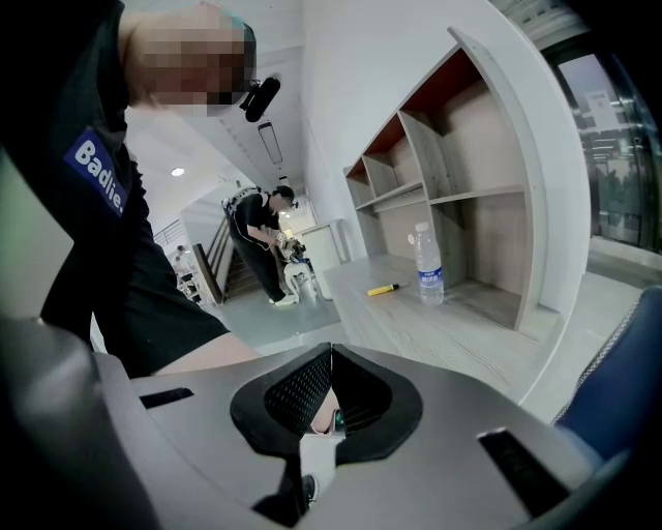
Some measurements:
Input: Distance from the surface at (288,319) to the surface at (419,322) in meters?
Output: 1.38
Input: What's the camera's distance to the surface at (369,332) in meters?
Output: 0.36
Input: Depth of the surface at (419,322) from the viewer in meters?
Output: 0.33
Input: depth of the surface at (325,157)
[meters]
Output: 1.43
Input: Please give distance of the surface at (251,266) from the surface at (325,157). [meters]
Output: 1.34
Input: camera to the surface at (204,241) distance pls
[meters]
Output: 2.56
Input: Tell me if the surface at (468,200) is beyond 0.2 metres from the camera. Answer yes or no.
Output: yes
